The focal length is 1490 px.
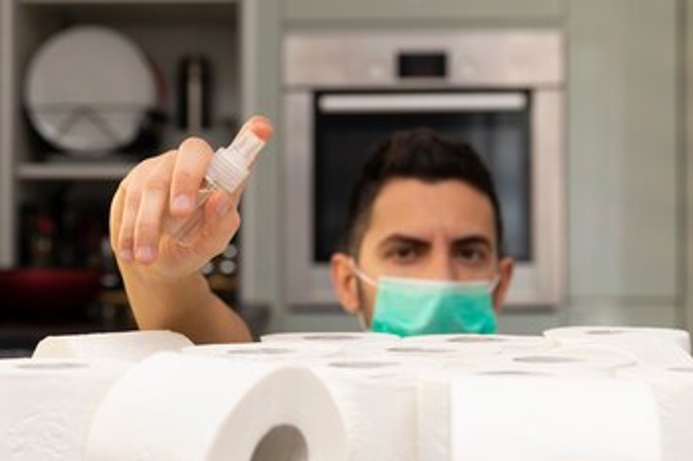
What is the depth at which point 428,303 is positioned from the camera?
1.80m

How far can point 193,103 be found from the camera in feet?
12.2

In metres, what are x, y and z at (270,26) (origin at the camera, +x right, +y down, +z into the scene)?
(-0.17, -0.47, 3.38)

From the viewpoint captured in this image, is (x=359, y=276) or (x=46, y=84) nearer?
(x=359, y=276)

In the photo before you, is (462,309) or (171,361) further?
(462,309)

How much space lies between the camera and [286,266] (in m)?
3.37

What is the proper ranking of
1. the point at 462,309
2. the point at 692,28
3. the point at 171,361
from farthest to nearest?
the point at 692,28, the point at 462,309, the point at 171,361

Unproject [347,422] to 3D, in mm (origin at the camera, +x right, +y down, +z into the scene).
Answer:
(0, 101, 784)

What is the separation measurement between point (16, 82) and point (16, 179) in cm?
23

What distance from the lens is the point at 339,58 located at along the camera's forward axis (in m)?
3.37

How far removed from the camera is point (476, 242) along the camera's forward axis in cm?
193

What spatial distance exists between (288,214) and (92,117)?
0.56m

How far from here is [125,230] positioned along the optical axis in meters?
1.03

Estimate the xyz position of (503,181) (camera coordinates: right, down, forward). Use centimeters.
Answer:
(35, -11, 338)

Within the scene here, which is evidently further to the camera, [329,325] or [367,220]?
[329,325]

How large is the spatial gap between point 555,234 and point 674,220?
0.27m

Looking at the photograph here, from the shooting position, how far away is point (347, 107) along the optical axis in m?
3.35

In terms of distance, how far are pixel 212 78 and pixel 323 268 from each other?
0.77m

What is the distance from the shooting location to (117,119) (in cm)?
354

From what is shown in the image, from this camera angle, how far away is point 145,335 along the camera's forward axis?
95 centimetres

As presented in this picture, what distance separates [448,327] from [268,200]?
1.62m

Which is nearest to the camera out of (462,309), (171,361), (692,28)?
(171,361)

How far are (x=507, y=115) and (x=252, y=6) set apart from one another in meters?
0.63
